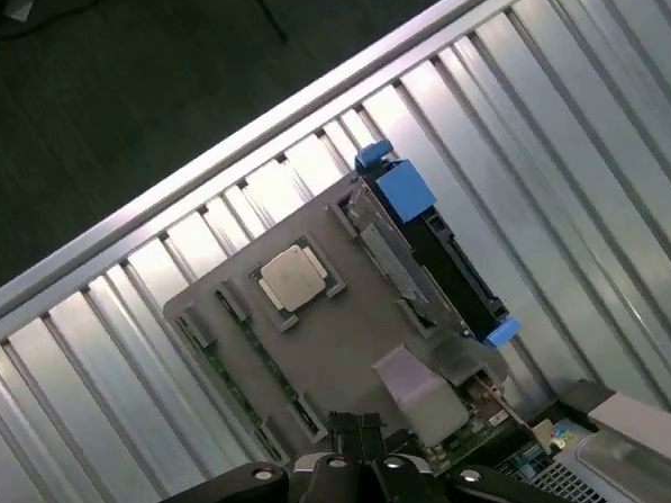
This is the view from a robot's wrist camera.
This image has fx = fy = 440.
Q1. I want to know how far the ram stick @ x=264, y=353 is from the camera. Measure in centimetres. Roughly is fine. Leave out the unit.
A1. 36

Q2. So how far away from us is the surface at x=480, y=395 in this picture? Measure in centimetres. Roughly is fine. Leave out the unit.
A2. 32

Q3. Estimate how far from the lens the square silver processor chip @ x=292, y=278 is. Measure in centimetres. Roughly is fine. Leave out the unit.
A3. 35

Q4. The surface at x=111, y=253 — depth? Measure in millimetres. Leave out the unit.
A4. 373

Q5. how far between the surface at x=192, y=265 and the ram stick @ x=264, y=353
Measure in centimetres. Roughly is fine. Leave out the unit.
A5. 10

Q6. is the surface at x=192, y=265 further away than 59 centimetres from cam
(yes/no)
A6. No

